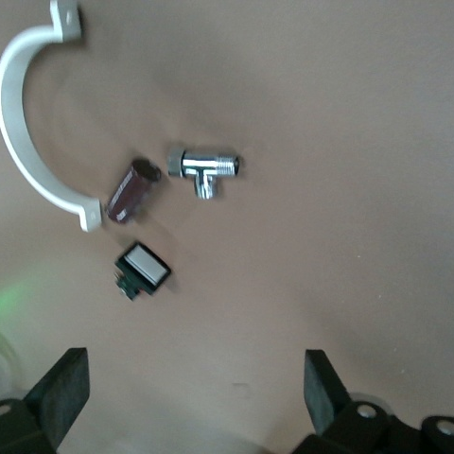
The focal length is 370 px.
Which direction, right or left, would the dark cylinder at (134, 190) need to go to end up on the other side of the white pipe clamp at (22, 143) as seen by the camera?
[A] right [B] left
B

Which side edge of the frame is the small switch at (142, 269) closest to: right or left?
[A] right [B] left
B

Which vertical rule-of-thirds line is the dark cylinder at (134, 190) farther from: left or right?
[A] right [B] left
A

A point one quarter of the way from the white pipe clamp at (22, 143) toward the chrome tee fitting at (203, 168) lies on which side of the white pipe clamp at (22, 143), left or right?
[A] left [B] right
B

